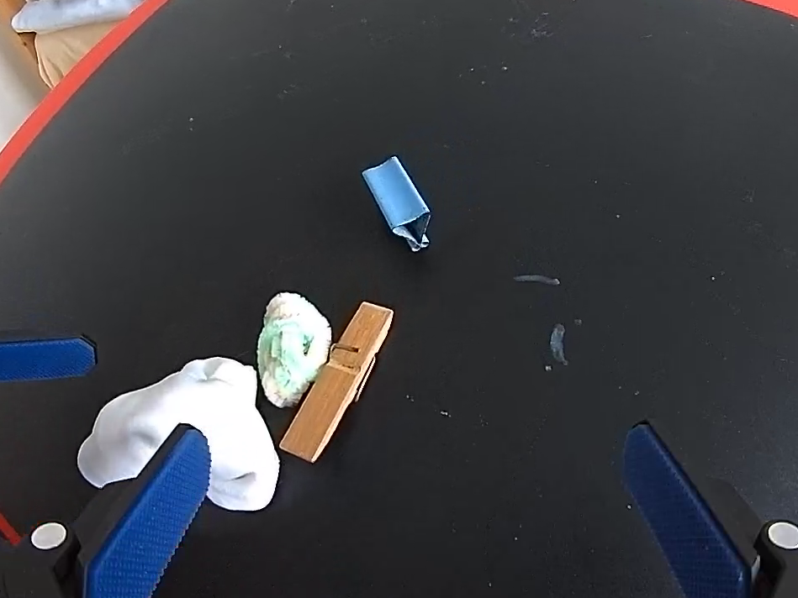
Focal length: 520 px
**Question:** In an upside-down mirrored copy of this picture, flipped only top to bottom, which half holds the white crumpled wad at (224, 417): left or right?
**Answer:** left

**Question:** To crop the green-and-white wad at (293, 347) out of the photo while keeping the blue clip at (398, 200), which edge should you trim from: top or bottom?
**Answer:** bottom

